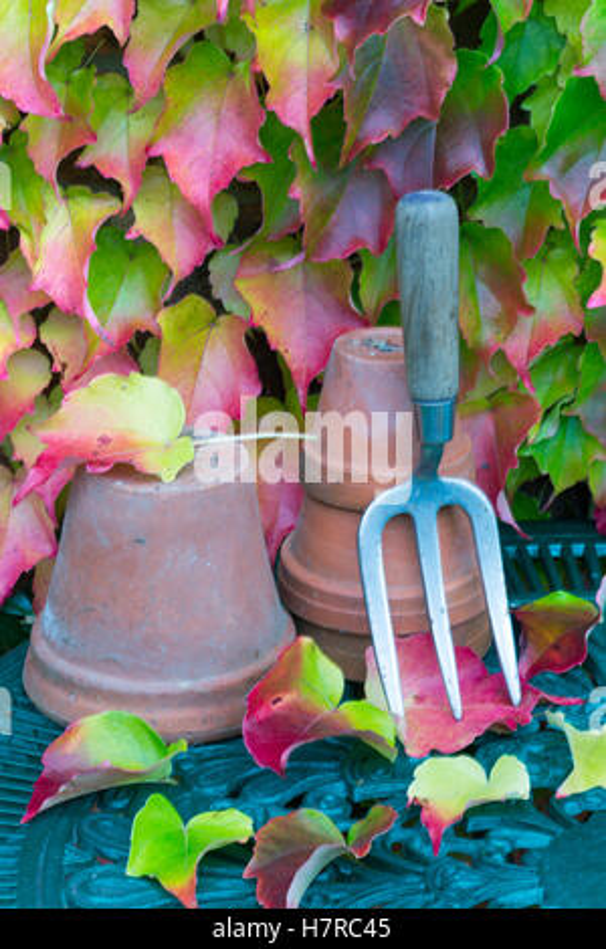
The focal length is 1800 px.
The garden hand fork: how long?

approximately 278 mm

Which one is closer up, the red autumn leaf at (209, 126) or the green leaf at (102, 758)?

the green leaf

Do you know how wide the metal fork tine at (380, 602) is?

approximately 12 mm

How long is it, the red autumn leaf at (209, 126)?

approximately 108 mm

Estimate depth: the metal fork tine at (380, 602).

approximately 982 mm

